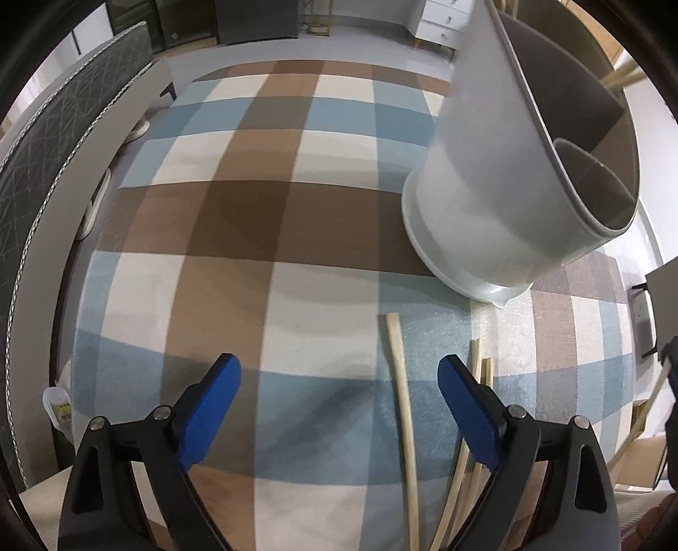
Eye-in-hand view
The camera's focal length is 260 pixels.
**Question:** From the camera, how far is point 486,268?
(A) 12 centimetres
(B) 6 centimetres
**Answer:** (A) 12 centimetres

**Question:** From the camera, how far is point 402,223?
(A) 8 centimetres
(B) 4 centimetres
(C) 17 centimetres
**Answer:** (C) 17 centimetres

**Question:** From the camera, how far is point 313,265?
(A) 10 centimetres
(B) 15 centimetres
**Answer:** (B) 15 centimetres

